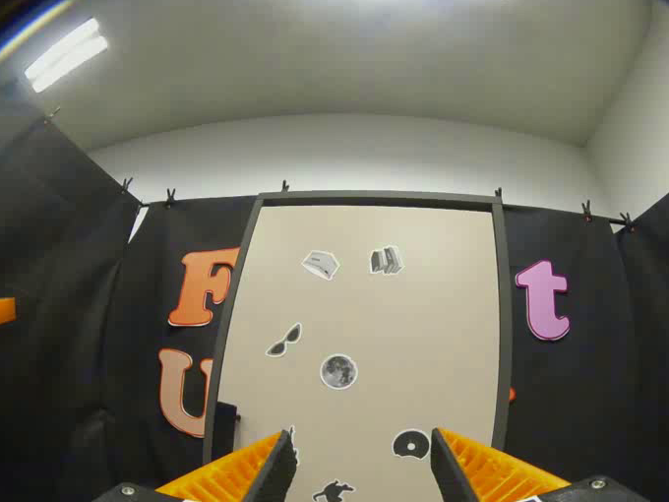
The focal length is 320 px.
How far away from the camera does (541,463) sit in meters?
0.554

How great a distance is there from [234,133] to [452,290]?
215.0 centimetres

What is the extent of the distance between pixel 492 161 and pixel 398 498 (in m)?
2.101

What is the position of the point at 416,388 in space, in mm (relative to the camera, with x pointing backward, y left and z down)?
(-327, -95, 180)

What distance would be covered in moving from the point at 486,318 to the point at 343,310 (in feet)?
0.610

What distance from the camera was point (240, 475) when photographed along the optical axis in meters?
0.087

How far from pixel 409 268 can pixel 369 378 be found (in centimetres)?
17.6

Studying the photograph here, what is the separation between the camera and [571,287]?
2.639 feet

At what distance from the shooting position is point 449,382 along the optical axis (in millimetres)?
323

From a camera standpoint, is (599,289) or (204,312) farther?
(204,312)

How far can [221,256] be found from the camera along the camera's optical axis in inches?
44.46

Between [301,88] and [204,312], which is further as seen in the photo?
[301,88]

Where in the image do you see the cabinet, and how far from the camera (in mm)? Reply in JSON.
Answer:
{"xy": [359, 400], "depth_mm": 333}

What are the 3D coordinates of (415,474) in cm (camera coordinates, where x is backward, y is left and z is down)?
(-26.5, -8.8, 28.6)

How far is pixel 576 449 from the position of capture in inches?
20.63

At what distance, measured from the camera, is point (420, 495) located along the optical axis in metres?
0.248

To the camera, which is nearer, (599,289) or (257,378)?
(257,378)

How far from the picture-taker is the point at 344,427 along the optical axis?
317mm
